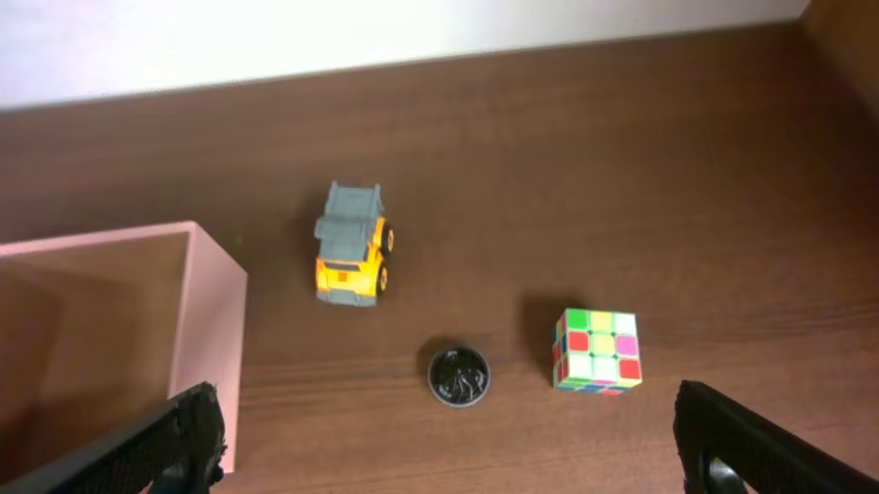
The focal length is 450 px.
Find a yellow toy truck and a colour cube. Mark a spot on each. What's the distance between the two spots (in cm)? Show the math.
Yellow toy truck: pixel (352, 231), depth ≈ 38.4 cm
Colour cube: pixel (596, 358), depth ≈ 34.5 cm
Gap across the image ≈ 22.1 cm
Depth gap = 38.4 - 34.5 = 3.9 cm
Distance = √(gap across the image² + depth gap²) = √(22.1² + 3.9²) = 22.4 cm
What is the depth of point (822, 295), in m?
0.424
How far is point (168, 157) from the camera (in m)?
0.526
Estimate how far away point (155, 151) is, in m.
0.531
